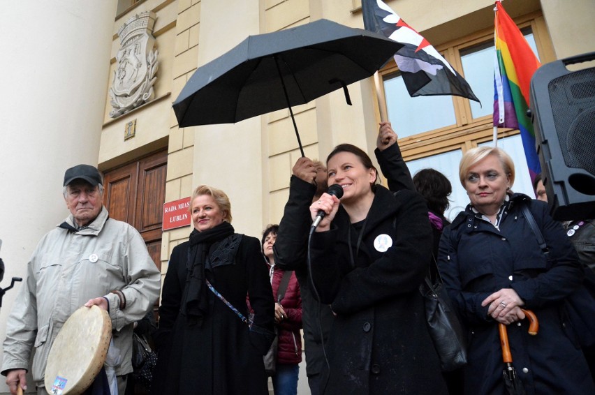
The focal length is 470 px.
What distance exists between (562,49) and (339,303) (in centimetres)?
368

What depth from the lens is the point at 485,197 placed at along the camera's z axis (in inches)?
98.4

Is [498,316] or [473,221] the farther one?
[473,221]

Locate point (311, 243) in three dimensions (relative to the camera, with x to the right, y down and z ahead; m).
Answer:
(0.06, 0.19, 1.91)

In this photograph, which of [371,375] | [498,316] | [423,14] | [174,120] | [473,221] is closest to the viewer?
[371,375]

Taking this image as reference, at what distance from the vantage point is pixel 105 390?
8.30 feet

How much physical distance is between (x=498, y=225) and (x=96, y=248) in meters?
2.38

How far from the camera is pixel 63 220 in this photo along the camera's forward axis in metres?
3.34

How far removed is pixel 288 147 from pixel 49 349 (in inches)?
132

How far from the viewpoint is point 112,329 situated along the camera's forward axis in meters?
2.60

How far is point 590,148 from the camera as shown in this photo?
1.34 metres

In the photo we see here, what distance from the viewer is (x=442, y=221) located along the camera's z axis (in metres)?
2.95

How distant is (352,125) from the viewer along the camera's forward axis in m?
5.17

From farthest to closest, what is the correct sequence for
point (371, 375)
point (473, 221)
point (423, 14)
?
point (423, 14) → point (473, 221) → point (371, 375)

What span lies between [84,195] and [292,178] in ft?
5.25

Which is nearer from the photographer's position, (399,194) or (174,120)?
(399,194)

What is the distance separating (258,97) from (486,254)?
1579mm

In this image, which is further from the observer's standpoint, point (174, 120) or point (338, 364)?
point (174, 120)

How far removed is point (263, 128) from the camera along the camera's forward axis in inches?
222

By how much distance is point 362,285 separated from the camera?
6.17ft

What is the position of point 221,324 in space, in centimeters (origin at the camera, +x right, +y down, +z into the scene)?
(-45, 76, 277)

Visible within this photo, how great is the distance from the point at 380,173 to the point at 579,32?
7.23 feet

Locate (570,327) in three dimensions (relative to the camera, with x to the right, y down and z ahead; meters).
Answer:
(1.28, 0.61, 2.18)
